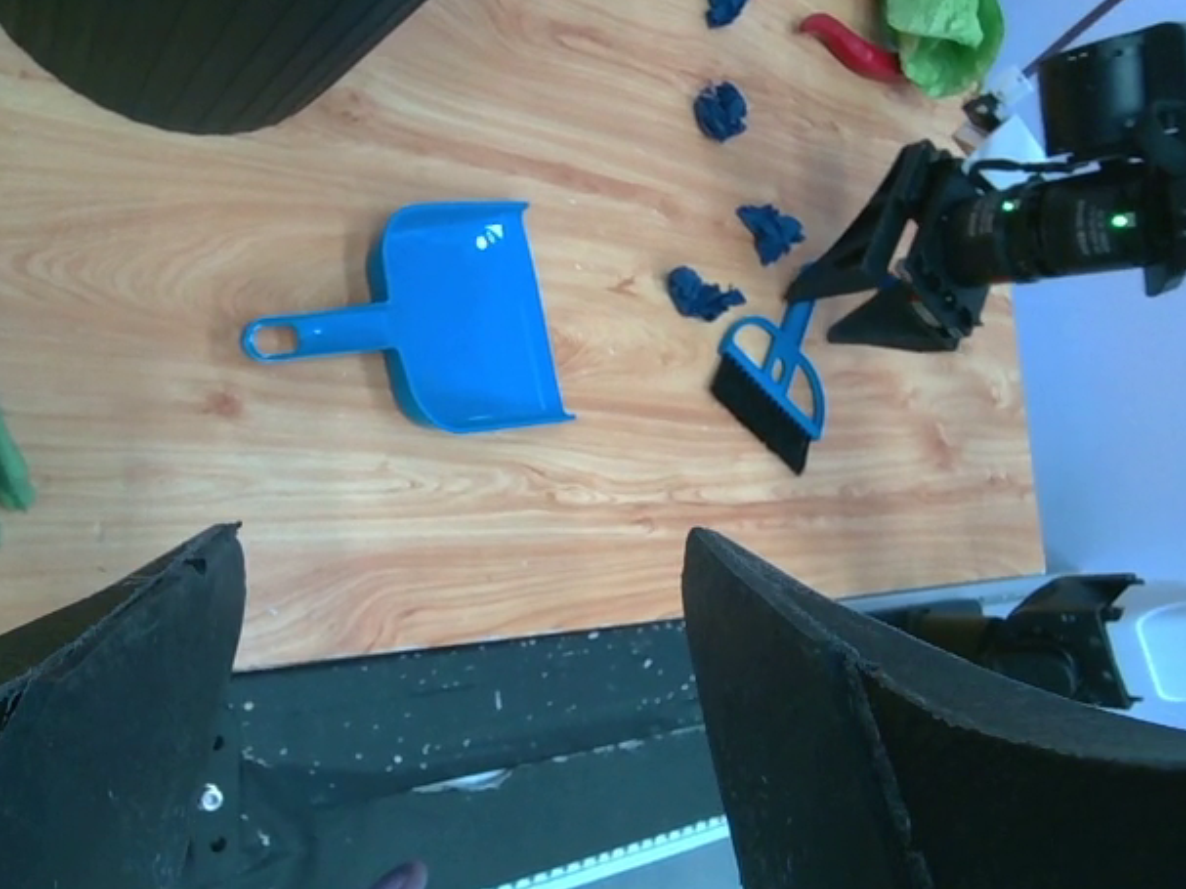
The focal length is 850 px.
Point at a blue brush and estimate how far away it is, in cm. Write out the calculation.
Position in the image: (749, 383)
Edge pixels: (759, 318), (774, 452)
Apparent span = √((774 − 759)² + (452 − 318)²) = 135 px
Real span ≈ 9.5 cm
Distance from the camera = focal length × real span / apparent span = 850 × 9.5 / 135 = 59.8 cm
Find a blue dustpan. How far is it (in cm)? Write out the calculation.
Position in the image: (450, 319)
Edge pixels: (387, 222), (410, 416)
Apparent span = √((410 − 387)² + (416 − 222)²) = 195 px
Real span ≈ 10.1 cm
Distance from the camera = focal length × real span / apparent span = 850 × 10.1 / 195 = 44.0 cm
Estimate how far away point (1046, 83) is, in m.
0.45
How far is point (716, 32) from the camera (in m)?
0.60
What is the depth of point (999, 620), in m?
0.56
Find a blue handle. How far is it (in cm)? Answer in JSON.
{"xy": [335, 333], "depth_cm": 38.9}
